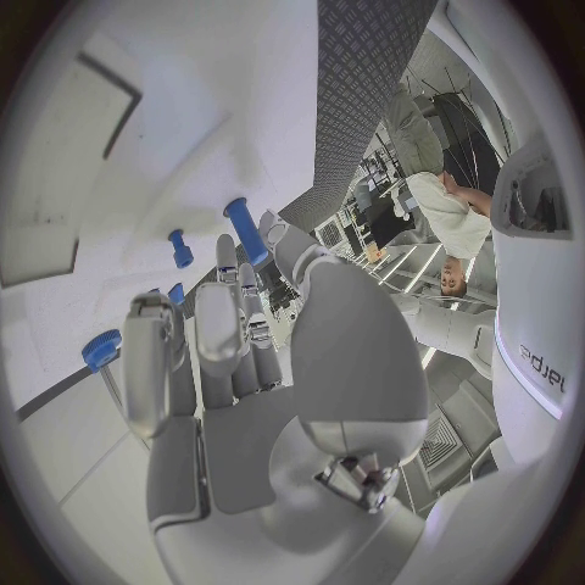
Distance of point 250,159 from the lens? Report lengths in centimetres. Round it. Around 9 centimetres
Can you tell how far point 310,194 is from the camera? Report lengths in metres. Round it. Around 0.24 metres
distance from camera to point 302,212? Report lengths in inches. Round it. Around 12 inches
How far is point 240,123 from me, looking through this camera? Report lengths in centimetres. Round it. Around 6 centimetres
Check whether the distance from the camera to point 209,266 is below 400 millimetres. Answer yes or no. Yes
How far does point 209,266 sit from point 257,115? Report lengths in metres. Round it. Around 0.17 metres
